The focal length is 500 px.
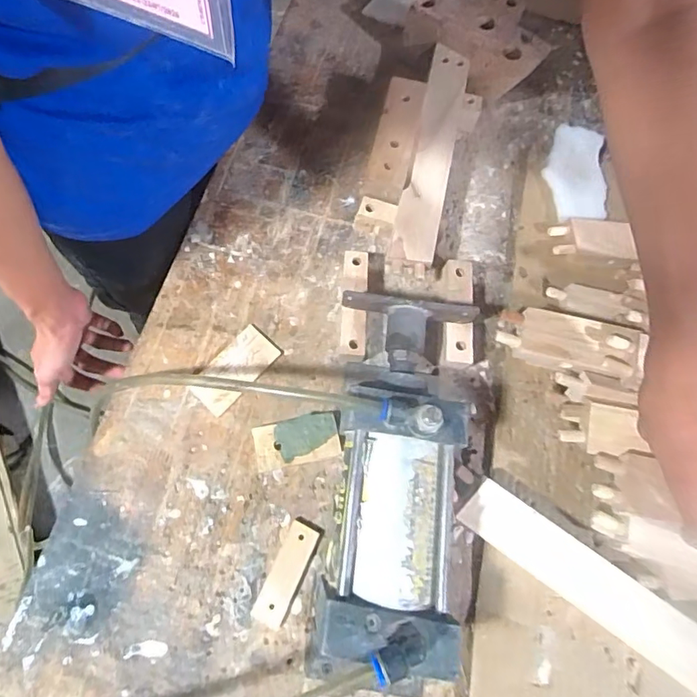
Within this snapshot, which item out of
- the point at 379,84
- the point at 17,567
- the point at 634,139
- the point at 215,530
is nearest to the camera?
the point at 634,139

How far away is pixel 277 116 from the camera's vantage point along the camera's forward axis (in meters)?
0.59

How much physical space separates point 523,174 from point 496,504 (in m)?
0.38

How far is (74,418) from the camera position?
119.2 cm

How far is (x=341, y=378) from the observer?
52.2 centimetres

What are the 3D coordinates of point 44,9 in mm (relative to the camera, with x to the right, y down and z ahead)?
(-157, -175, 219)

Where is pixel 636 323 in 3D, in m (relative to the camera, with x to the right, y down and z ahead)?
(0.267, -0.030, 0.513)

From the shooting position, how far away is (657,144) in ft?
0.91

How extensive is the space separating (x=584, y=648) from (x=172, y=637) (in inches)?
13.73

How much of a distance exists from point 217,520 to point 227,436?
2.91 inches

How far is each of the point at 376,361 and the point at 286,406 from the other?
0.343 feet

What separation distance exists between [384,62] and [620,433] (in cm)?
50.9

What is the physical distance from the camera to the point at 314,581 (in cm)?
48.2

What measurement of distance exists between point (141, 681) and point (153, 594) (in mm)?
61

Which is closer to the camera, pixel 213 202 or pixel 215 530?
pixel 215 530

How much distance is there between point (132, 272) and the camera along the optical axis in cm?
53.0

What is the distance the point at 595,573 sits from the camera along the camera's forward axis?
47.5 centimetres

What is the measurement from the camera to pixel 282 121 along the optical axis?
590mm

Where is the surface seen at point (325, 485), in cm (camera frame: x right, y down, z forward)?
(-2.6, 12.4, 49.9)

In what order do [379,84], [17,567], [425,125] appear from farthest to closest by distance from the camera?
[17,567] → [379,84] → [425,125]

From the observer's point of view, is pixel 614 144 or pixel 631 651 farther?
pixel 631 651

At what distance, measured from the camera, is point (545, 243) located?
1.900 ft

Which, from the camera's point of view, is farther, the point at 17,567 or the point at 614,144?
the point at 17,567
